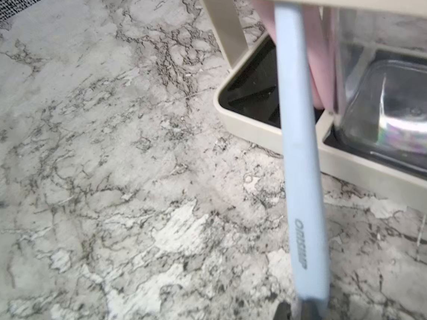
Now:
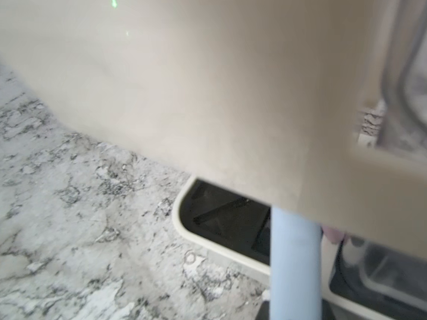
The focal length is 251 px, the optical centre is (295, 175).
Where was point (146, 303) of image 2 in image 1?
[217, 214]
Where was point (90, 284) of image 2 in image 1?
[171, 204]
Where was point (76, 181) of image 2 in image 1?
[146, 134]
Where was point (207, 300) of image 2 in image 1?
[267, 207]
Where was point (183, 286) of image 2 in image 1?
[245, 199]
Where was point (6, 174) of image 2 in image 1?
[91, 135]
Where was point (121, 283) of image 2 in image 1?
[195, 201]
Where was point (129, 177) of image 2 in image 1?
[188, 125]
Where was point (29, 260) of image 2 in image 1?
[122, 192]
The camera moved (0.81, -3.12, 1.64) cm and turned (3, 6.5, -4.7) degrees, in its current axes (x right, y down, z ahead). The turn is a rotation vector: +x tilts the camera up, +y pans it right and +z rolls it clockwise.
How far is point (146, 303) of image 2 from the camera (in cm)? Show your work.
Match in image 1: (217, 214)
Lens distortion: small, but non-square pixels can throw off triangulation
Depth ≈ 11.2 cm
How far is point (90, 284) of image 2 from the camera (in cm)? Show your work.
Match in image 1: (171, 204)
Lens distortion: small, but non-square pixels can throw off triangulation
Depth ≈ 11.7 cm
